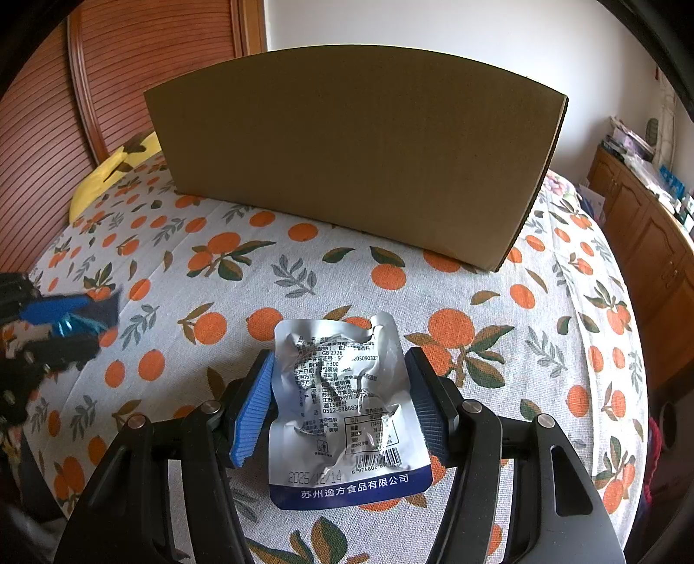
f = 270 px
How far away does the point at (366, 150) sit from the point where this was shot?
13.1 cm

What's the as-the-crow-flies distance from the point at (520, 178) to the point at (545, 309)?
9.1 cm

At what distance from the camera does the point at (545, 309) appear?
13.8 cm

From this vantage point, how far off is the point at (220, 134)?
15.6 cm

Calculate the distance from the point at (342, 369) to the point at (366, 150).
11.2 cm

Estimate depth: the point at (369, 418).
9.4 cm

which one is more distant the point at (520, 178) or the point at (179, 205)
the point at (179, 205)

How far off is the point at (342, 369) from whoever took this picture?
10.4 cm

